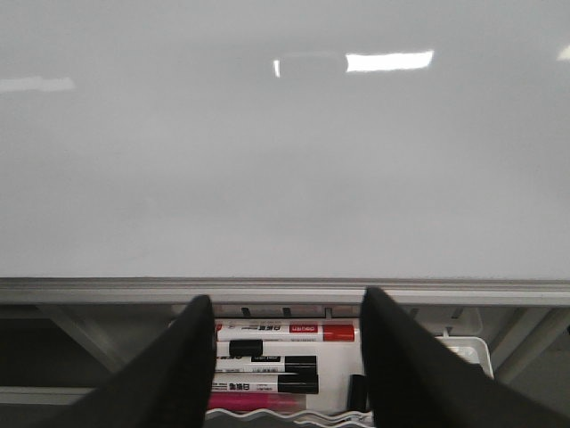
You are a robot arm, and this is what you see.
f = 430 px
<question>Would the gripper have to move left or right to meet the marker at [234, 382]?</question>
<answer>Left.</answer>
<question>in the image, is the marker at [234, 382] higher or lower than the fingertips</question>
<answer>Lower.</answer>
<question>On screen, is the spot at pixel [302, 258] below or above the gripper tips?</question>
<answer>Above.</answer>
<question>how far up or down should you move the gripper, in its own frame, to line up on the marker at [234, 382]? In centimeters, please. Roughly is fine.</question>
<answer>Down: 23 cm.</answer>
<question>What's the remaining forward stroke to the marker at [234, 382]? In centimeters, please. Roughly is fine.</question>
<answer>23 cm.</answer>
